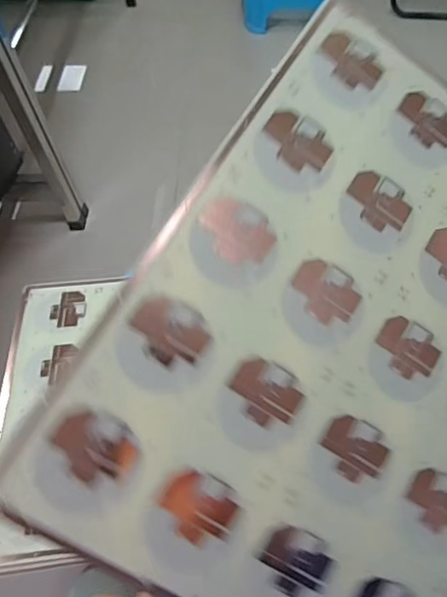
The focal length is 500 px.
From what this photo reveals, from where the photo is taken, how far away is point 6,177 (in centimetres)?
129.2

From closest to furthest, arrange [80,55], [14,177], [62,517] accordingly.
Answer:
1. [62,517]
2. [14,177]
3. [80,55]

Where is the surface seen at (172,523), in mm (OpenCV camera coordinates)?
(-31, 149, 332)

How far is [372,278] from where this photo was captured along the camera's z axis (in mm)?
375

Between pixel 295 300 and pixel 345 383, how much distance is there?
0.238ft

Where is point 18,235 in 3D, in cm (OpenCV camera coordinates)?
(-49.1, -15.2, 131.7)

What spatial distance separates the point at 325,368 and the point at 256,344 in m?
0.055

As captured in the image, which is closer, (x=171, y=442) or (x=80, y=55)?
(x=171, y=442)

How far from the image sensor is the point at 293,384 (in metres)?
0.355

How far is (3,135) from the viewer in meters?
1.252

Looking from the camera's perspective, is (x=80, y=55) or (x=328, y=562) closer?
(x=328, y=562)

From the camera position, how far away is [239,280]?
14.25 inches

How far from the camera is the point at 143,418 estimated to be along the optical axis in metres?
0.338

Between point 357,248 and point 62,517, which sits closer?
point 62,517

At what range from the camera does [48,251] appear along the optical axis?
131.5 cm

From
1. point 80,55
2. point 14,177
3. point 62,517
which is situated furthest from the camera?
point 80,55

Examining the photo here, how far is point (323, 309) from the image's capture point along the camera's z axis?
1.199 feet

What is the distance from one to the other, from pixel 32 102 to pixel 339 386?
3.312ft

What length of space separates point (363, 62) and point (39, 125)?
0.913m

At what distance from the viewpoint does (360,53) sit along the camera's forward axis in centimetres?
40.1

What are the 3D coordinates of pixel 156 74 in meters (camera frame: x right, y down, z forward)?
(-0.246, -0.886, 2.064)

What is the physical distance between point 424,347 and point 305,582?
0.632 feet

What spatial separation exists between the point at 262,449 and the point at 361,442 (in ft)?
0.246
